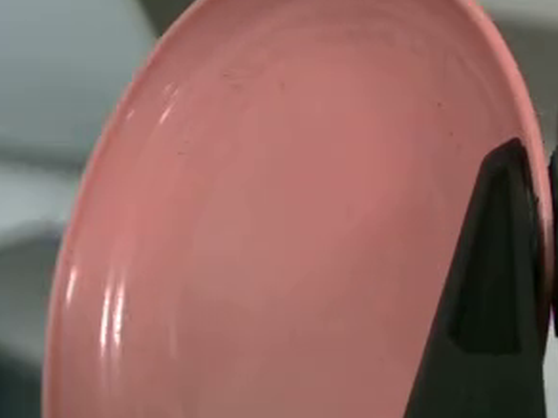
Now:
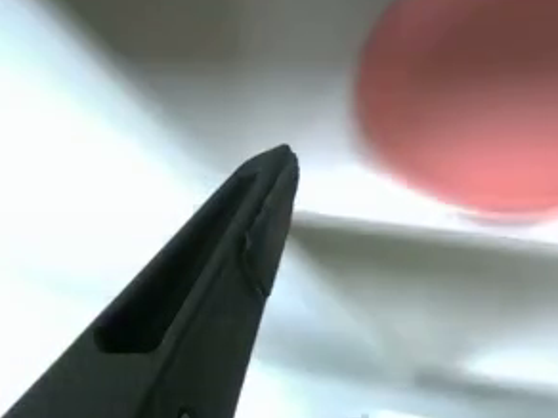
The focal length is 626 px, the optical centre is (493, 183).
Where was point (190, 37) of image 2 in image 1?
out of view
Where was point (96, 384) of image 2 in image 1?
on the gripper
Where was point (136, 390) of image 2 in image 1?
on the gripper
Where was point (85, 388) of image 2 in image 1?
on the gripper
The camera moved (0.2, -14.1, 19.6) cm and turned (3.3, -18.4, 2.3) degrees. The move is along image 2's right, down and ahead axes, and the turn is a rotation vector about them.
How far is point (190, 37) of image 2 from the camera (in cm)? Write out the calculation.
In image 1: out of view, so can't triangulate
Depth by eye: about 34.9 cm
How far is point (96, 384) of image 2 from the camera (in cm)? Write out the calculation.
In image 1: it moves with the camera, so can't triangulate
Depth by eye: about 6.9 cm
